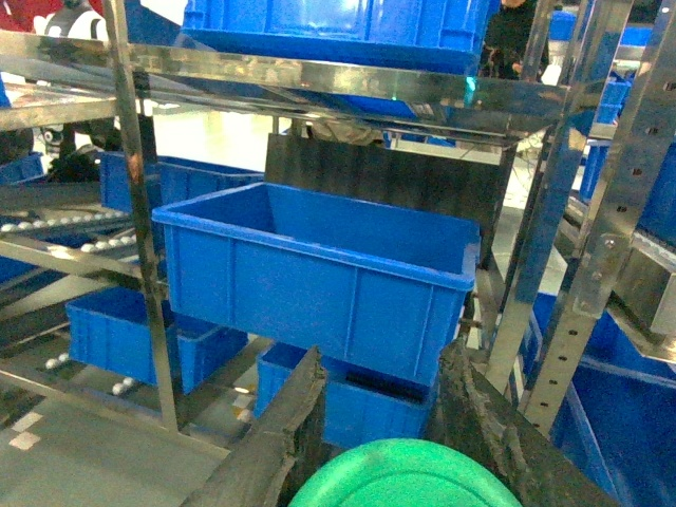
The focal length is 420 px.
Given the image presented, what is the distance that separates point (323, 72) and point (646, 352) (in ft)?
1.707

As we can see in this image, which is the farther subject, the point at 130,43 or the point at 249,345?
the point at 249,345

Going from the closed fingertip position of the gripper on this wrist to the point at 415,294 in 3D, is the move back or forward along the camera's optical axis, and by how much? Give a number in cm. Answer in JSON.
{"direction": "forward", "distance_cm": 43.7}

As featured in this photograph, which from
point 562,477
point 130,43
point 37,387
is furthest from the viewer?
point 37,387

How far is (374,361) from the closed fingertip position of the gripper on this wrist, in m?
0.506

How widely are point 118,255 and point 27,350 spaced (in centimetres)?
55.1

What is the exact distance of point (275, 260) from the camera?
589 mm

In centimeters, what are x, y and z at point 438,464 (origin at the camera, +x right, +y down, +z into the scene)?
(1.5, 3.3, 7.0)

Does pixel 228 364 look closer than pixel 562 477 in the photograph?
No

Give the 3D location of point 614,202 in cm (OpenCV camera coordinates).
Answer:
(35.1, -7.8, 55.2)

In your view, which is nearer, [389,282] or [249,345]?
[389,282]

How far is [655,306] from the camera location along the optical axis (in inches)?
18.71

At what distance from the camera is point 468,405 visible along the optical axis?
7.8 centimetres

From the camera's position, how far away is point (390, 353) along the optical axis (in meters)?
0.578

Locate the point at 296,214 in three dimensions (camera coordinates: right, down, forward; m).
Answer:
(-0.107, -0.102, 0.930)

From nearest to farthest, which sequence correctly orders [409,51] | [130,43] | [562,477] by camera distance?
1. [562,477]
2. [409,51]
3. [130,43]

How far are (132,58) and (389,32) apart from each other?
40.1cm

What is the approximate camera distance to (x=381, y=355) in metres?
0.584

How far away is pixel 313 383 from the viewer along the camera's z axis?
3.22 inches

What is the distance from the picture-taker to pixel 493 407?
0.075 metres

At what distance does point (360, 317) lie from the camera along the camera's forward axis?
57.4 centimetres

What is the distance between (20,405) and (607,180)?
161.9cm

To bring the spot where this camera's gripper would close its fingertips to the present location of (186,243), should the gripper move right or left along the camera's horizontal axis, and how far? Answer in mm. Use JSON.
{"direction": "left", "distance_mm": 246}

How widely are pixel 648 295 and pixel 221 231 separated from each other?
0.543m

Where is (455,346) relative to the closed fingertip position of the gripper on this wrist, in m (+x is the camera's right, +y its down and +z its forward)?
(0.024, 0.003, 0.026)

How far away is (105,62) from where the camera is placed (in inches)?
26.41

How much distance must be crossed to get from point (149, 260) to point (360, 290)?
45.1 cm
